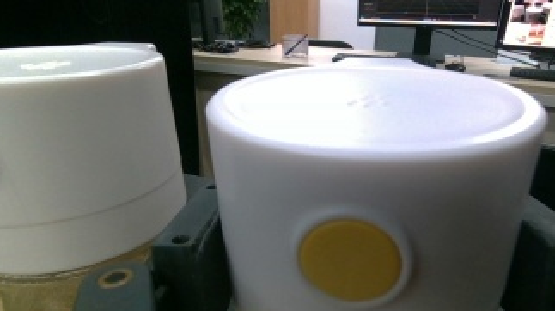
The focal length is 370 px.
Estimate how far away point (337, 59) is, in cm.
160.7
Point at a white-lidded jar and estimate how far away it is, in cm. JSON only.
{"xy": [377, 152], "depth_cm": 5.2}
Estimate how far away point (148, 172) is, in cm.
9.9
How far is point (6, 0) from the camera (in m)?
1.111
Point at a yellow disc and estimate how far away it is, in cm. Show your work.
Location: (351, 260)
Edges: (299, 260), (401, 260)
Apparent size = 401 − 299 = 102 px
Real size ≈ 1.6 cm
Depth = focal length × real size ÷ apparent size = 370 × 1.6 ÷ 102 = 5.8 cm
